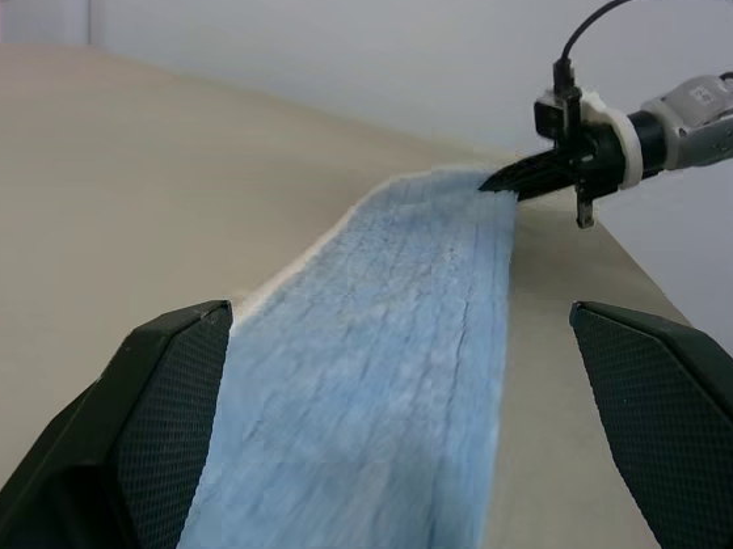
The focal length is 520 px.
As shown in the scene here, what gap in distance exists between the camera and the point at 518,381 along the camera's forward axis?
22.5 cm

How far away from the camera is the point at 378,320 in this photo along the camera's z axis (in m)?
0.24

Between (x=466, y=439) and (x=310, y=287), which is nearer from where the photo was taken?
(x=466, y=439)

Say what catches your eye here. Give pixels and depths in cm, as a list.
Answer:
- towel (387, 354): 21.4 cm

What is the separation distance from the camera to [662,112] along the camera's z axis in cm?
36.7

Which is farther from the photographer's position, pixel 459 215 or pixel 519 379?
pixel 459 215

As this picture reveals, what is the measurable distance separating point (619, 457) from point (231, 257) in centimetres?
21.5

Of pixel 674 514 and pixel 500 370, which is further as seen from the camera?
pixel 500 370

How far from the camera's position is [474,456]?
17.4 cm

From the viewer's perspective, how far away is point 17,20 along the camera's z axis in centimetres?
74.2

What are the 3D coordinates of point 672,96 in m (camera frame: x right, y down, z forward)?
(0.218, -0.127, 0.373)

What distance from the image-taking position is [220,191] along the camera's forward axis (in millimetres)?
346

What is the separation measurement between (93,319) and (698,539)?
0.20 metres

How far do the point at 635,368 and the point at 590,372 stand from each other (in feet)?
0.06

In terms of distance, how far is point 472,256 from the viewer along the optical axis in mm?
328

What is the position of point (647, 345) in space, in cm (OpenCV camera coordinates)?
(4.3, 1.1, 8.0)

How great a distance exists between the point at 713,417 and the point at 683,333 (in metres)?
0.02

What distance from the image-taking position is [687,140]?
0.36 meters
